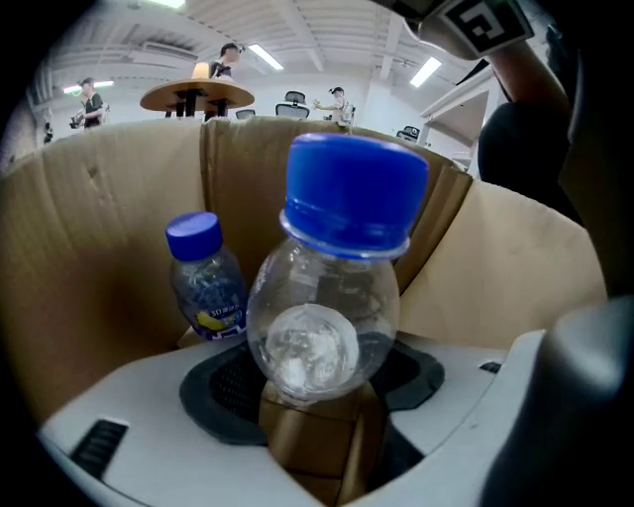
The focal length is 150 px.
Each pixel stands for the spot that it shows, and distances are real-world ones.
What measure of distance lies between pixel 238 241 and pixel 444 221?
0.254m

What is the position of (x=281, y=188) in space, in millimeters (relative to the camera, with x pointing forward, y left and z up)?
(149, 38, 66)

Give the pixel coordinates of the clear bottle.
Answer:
[322,328]

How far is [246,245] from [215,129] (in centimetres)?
15.4

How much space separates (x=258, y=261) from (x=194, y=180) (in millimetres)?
138

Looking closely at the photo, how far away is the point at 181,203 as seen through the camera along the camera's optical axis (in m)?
0.137

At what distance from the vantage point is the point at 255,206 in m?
0.166

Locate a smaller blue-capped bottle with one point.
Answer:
[206, 286]

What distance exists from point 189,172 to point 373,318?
0.751 ft

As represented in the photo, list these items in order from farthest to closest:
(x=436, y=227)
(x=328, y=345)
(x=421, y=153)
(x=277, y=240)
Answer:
(x=277, y=240), (x=436, y=227), (x=421, y=153), (x=328, y=345)

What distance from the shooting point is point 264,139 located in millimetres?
126

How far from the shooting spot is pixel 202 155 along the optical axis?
0.138 meters

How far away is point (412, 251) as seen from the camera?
0.150 meters

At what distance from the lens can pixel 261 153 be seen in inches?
5.28

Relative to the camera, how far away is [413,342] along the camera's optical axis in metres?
0.064

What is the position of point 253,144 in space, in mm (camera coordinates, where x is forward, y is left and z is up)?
(130, 68, 113)

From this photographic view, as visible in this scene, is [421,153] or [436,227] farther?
[436,227]

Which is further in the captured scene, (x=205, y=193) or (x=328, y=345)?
(x=205, y=193)

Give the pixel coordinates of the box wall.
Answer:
[99, 248]

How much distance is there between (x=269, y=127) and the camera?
0.119 metres
